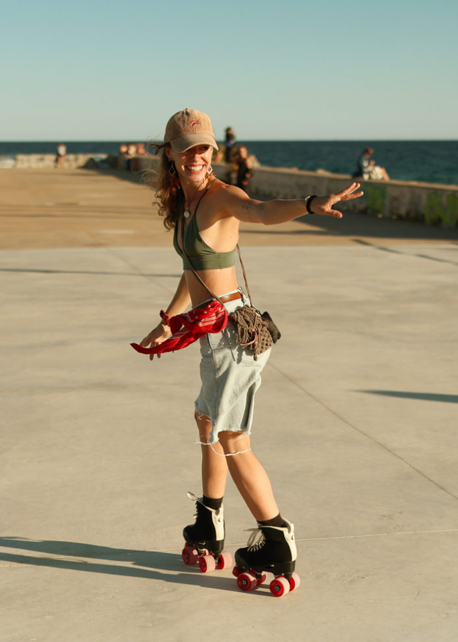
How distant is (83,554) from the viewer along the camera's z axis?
3594 mm

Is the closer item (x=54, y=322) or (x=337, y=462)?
(x=337, y=462)

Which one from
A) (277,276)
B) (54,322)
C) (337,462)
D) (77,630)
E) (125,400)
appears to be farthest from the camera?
(277,276)

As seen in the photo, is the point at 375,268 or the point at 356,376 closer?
the point at 356,376

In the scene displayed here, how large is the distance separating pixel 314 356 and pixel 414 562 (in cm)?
359

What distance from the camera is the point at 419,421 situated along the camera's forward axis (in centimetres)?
539

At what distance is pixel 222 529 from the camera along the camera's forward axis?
3523 millimetres

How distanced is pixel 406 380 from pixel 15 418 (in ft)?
9.38

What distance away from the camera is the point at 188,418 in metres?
5.41

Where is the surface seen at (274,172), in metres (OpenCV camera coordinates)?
(1.40, -4.57, 25.94)

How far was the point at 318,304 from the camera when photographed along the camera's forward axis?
9.22 m

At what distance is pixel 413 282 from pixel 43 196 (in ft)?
61.7

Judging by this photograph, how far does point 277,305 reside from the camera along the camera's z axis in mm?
9117

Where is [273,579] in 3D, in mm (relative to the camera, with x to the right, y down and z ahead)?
(178, 1041, 3383)

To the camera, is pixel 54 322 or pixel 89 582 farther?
pixel 54 322

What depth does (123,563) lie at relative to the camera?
3.52 metres

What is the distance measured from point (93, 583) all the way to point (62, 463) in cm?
135

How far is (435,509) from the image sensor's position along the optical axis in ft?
13.3

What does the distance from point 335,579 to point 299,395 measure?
2617 mm

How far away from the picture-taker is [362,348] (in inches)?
287

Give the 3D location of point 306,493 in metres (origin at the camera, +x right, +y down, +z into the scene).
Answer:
(0.39, 0.87, 4.23)

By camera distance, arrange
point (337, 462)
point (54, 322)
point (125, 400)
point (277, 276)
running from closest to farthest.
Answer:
1. point (337, 462)
2. point (125, 400)
3. point (54, 322)
4. point (277, 276)

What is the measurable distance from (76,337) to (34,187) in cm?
2552
